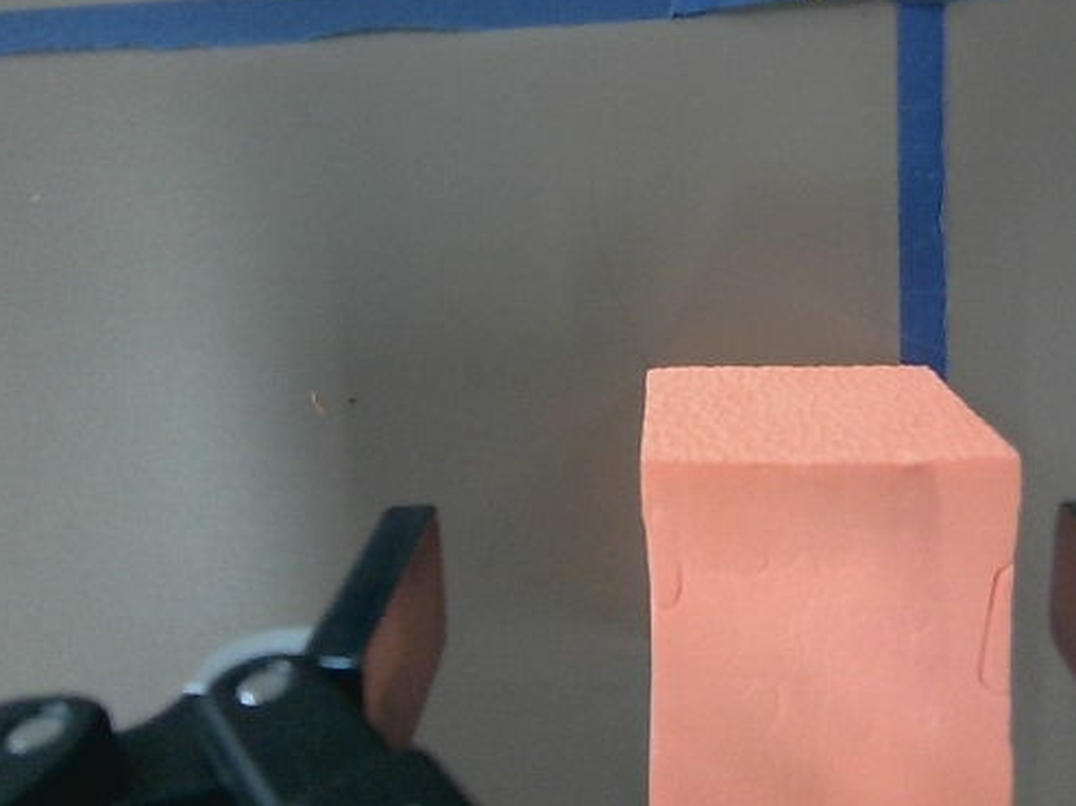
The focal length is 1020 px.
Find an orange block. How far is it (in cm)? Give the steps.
Location: (830, 508)
Opposite edges: (652, 587), (1009, 587)
Size in the image = 1009 - 652 = 357 px
Physical size ≈ 5.6 cm
Distance from the camera = focal length * physical size / size in the image = 1020 * 5.6 / 357 = 16.0 cm
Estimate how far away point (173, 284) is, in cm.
21.2
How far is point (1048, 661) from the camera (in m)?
0.226
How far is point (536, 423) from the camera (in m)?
0.217
